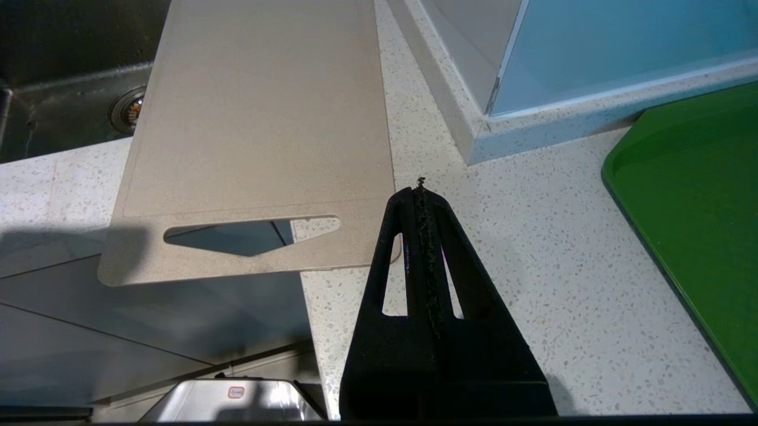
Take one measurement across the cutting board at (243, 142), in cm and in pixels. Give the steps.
Actual span ≈ 26.1 cm
Edges: (132, 142), (388, 142)
Apparent span = 388 - 132 = 256 px
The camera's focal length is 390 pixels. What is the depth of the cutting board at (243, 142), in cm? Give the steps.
Depth = focal length * actual span / apparent span = 390 * 26.1 / 256 = 39.8 cm
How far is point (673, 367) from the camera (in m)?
0.280
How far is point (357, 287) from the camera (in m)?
0.307
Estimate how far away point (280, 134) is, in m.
0.388
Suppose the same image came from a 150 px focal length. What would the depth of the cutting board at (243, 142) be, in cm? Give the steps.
Depth = focal length * actual span / apparent span = 150 * 26.1 / 256 = 15.3 cm
